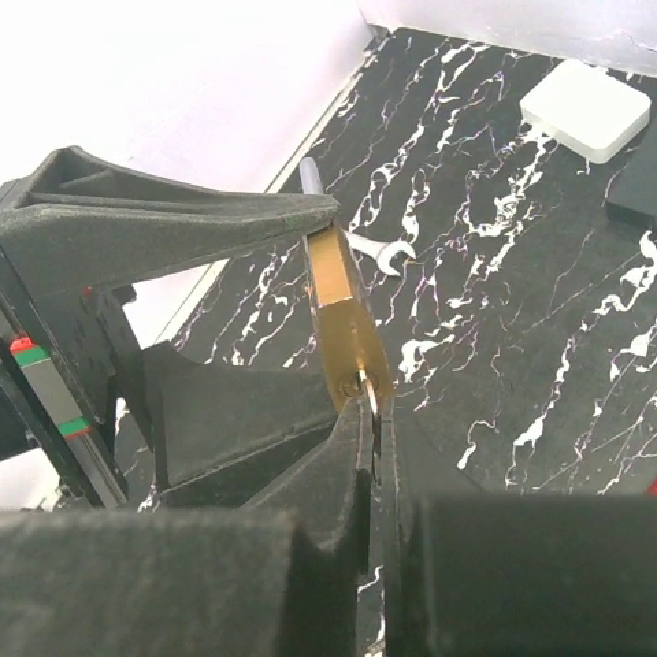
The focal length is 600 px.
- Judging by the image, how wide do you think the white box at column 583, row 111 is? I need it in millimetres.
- 77 millimetres
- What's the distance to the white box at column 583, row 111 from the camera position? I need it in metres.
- 0.548 metres
